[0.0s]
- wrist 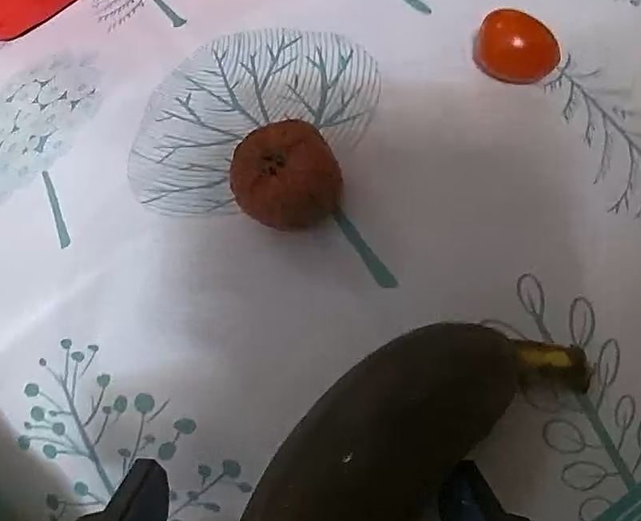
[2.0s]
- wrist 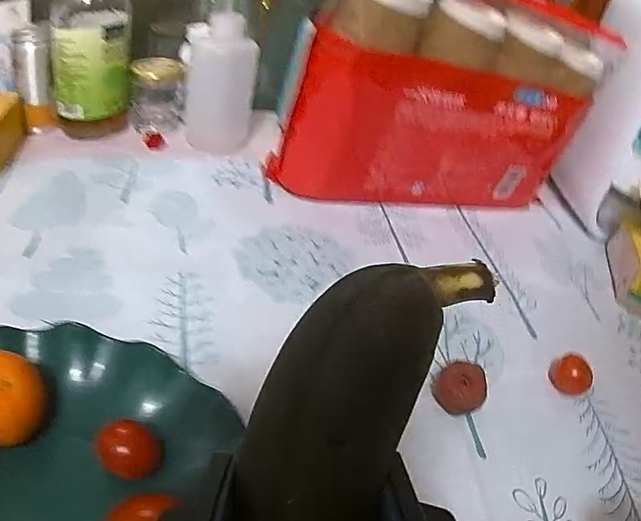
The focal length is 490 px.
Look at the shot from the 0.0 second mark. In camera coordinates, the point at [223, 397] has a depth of 0.131 metres.
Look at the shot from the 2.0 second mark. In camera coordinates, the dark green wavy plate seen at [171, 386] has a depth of 0.224 metres.
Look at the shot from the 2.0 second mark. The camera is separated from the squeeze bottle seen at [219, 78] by 0.407 metres.
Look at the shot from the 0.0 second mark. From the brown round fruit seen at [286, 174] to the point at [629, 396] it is 0.116 metres.
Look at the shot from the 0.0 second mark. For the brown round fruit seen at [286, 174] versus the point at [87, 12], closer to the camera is the brown round fruit seen at [286, 174].
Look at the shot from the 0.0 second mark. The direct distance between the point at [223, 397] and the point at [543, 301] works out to 0.097 metres.
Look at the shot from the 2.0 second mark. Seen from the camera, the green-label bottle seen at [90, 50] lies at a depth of 0.376 metres.
